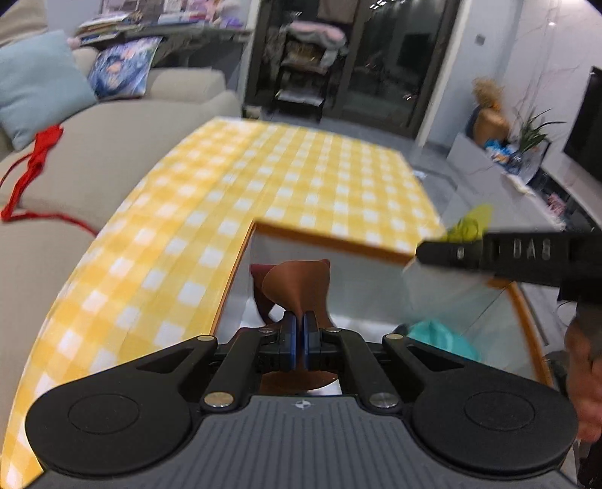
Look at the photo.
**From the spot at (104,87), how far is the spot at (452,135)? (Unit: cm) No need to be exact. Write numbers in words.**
two hundred seventy-seven centimetres

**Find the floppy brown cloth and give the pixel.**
(297,286)

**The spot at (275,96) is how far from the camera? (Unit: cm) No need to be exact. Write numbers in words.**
two hundred ten centimetres

